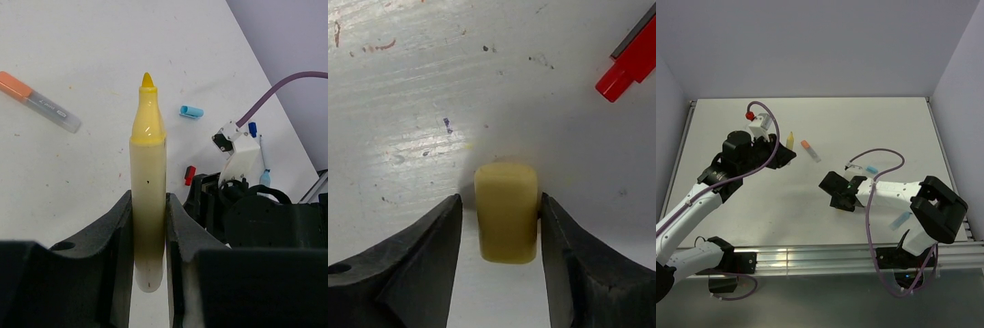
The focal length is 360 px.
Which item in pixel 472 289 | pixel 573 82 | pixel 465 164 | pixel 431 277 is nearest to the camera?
pixel 431 277

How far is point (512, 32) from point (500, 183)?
0.05 metres

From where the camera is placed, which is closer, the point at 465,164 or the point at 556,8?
the point at 556,8

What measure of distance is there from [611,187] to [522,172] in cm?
3.7

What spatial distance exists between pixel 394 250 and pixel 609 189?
0.09 m

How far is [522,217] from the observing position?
0.449 feet

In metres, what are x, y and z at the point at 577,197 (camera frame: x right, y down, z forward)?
(0.035, 0.014, 0.145)

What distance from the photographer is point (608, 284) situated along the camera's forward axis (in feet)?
0.20

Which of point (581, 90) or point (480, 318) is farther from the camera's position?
point (480, 318)

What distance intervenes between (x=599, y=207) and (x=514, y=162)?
0.04m

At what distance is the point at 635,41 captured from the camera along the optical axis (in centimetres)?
10.7

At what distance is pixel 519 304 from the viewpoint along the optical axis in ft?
0.57

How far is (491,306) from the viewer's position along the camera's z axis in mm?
177

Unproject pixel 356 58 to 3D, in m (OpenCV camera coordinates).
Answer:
(-0.051, -0.040, 0.137)

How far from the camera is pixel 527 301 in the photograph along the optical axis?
17.3cm

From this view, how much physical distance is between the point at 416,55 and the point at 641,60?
78 millimetres

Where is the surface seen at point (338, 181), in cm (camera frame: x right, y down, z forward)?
(-6.7, 0.8, 16.1)

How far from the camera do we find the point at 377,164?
154mm

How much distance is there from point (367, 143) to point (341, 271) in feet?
0.27

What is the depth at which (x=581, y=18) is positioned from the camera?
0.387ft

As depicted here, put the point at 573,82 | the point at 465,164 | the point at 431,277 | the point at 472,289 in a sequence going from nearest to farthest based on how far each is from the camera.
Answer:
the point at 431,277 < the point at 573,82 < the point at 465,164 < the point at 472,289

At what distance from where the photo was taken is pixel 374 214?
16.5cm

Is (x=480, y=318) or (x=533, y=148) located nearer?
(x=533, y=148)
